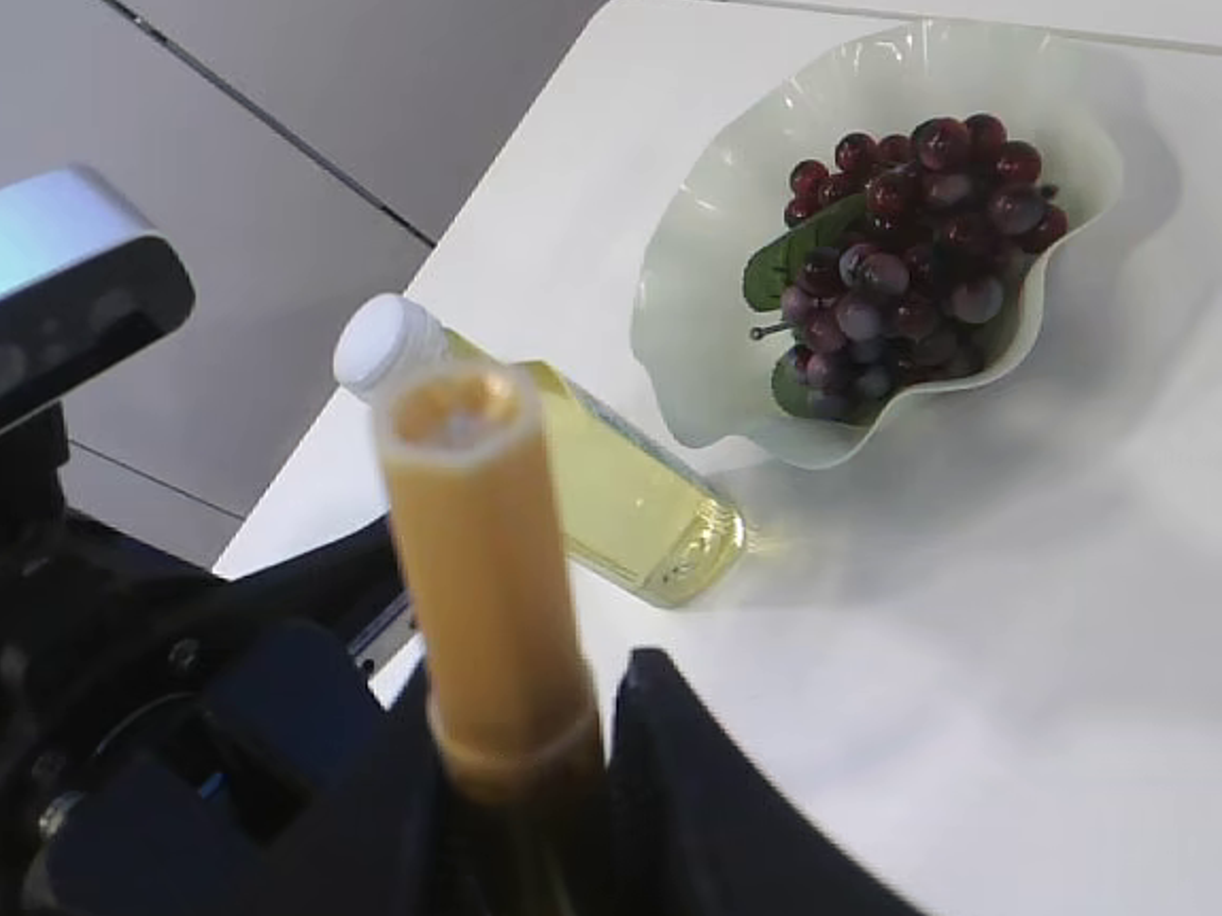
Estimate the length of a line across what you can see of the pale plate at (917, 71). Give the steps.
Actual size ~ 21.7 cm
Opposite edges: (640, 359), (1095, 119)
Size in the image = sqrt((1095 - 640)**2 + (359 - 119)**2) = 514 px
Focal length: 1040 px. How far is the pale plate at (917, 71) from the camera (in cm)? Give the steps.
Distance from the camera = focal length * actual size / size in the image = 1040 * 21.7 / 514 = 43.9 cm
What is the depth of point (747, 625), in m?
0.47
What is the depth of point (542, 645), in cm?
8.2
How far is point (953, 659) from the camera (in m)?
0.40
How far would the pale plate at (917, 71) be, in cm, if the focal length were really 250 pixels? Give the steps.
Distance from the camera = focal length * actual size / size in the image = 250 * 21.7 / 514 = 10.6 cm
